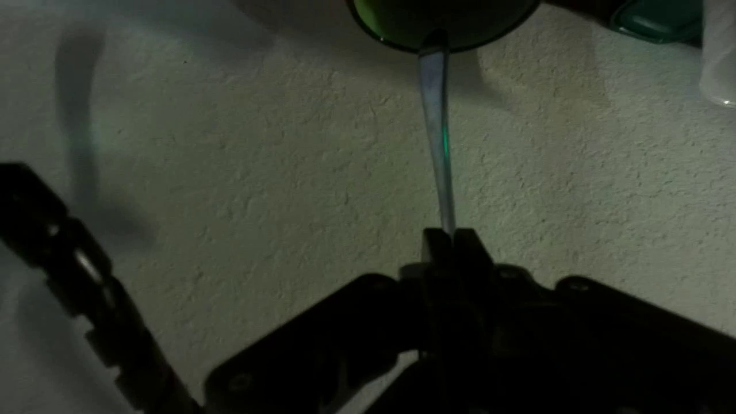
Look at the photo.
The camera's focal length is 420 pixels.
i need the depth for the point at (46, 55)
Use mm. 216 mm
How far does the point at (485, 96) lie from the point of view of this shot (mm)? 298 mm
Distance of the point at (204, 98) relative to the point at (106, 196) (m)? 0.073 m
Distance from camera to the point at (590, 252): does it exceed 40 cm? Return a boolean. false
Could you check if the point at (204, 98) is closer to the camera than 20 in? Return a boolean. true
